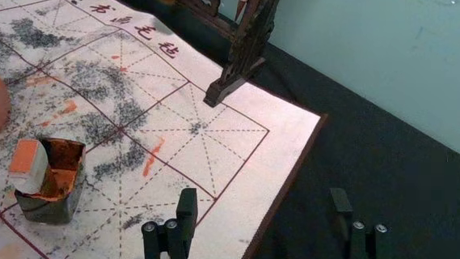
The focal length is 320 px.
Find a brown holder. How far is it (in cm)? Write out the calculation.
Position in the image: (52, 205)
Edge pixels: (42, 222), (58, 138)
Size in pixels = √((58 − 42)² + (222 − 138)²) = 86 px
Actual size ≈ 5.2 cm
Depth = focal length × actual size ÷ size in pixels = 320 × 5.2 ÷ 86 = 19.3 cm
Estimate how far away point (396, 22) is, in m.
0.372
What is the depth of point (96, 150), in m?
0.247
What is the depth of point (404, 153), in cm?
36.1
